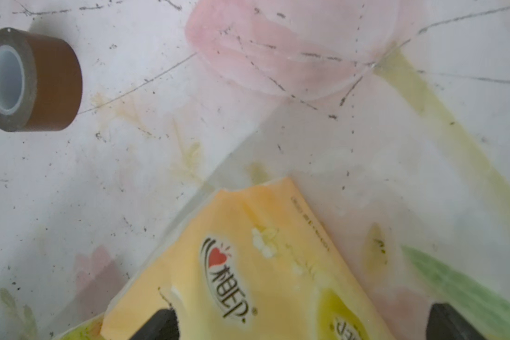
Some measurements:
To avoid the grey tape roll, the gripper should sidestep right.
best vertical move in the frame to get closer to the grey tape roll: up
